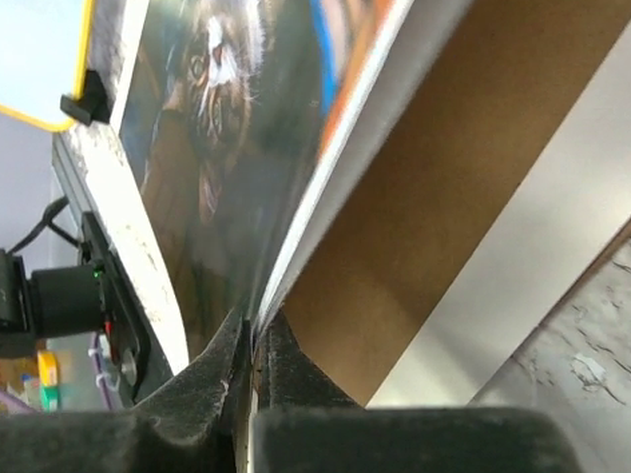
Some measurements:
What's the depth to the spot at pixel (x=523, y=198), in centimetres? 13.1
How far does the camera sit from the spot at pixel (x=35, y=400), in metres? 0.842
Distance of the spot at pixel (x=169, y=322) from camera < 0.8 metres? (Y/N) Y
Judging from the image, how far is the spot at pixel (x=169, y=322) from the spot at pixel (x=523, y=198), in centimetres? 27.8
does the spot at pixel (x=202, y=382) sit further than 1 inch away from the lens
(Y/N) Y
